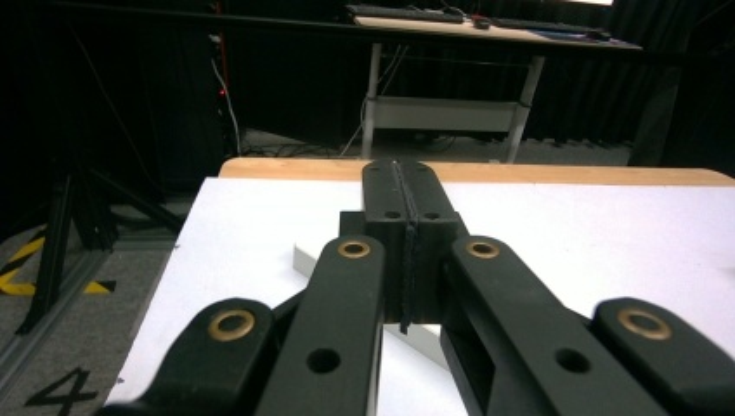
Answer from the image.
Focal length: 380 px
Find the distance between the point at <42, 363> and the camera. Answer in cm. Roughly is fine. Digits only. 91
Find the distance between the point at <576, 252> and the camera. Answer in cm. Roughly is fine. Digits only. 38
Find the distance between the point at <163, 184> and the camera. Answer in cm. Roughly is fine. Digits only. 138
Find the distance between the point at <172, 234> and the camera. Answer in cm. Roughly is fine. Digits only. 137
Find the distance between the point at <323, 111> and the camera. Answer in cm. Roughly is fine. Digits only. 198
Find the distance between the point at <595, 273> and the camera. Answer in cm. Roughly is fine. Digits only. 35
